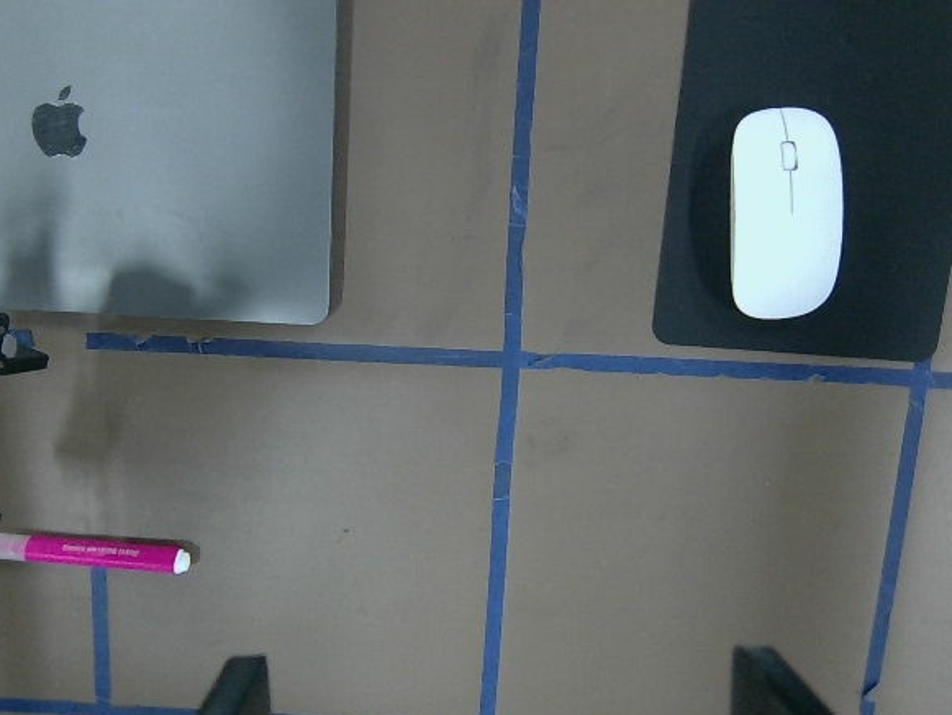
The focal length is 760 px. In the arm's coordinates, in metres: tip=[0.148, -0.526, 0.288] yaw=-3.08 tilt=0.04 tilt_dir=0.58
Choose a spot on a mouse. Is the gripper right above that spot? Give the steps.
Mouse: pixel (787, 176)
Going straight down, the gripper lands at: (478, 435)
Gap right in the image ~ 0.164 m
Gap up in the image ~ 0.142 m
Image right, in the arm's axes = (cos(yaw), sin(yaw)) = (cos(-3.08), sin(-3.08)) = (-0.998, -0.062)
Image up, in the arm's axes = (-sin(yaw), cos(yaw)) = (0.062, -0.998)
Move = gap right * image right + gap up * image up = 0.164 * (-0.998, -0.062) + 0.142 * (0.062, -0.998) = (-0.155, -0.152) m
Target = tip + move = (0.148, -0.526) + (-0.155, -0.152) = (-0.007, -0.678) m
Length of the move = sqrt((-0.155)**2 + (-0.152)**2) = 0.217 m
Lined up (within 0.02 m)? 0.217 >= 0.02, so no
